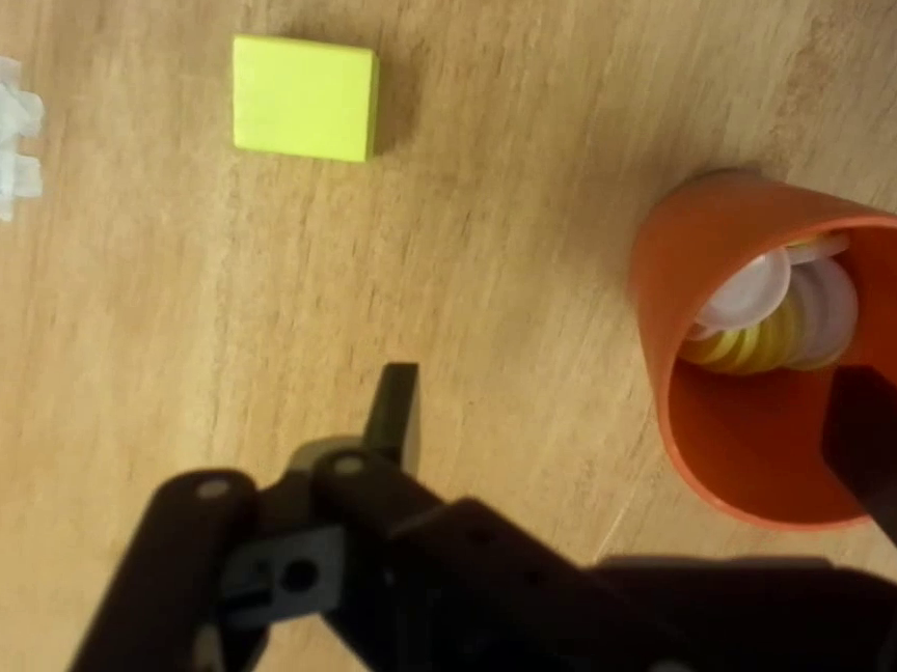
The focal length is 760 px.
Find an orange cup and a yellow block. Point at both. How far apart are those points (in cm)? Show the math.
Orange cup: pixel (682, 236), depth ≈ 19.1 cm
Yellow block: pixel (304, 100), depth ≈ 19.2 cm
Offset across the image ≈ 10.1 cm
Depth offset = 19.2 − 19.1 = 0.1 cm
Distance = √(offset across the image² + depth offset²) = √(10.1² + 0.1²) = 10.1 cm
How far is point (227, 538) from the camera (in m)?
0.099
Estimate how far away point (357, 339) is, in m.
0.250
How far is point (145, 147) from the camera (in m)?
0.223
